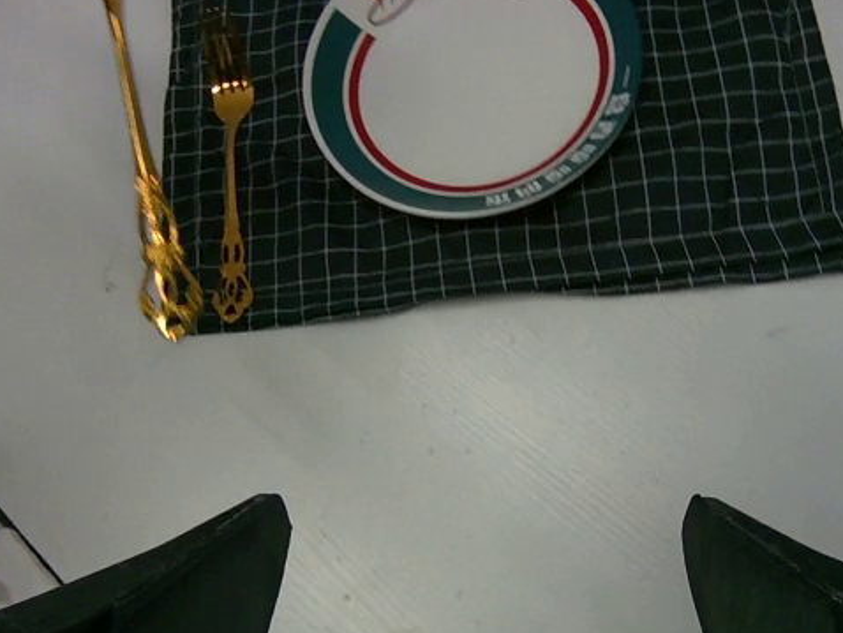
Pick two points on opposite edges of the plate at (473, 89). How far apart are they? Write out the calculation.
Actual size ≈ 19.0 cm
Edges: (304, 105), (632, 105)
Size in pixels = 632 - 304 = 328 px
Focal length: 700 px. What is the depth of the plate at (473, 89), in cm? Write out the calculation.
Distance from the camera = focal length · actual size / size in pixels = 700 · 19.0 / 328 = 40.5 cm
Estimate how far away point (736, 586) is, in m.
0.115
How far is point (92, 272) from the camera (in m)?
0.432
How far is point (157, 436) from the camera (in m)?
0.401
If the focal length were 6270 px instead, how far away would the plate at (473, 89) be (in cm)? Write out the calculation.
Distance from the camera = focal length · actual size / size in pixels = 6270 · 19.0 / 328 = 363.2 cm
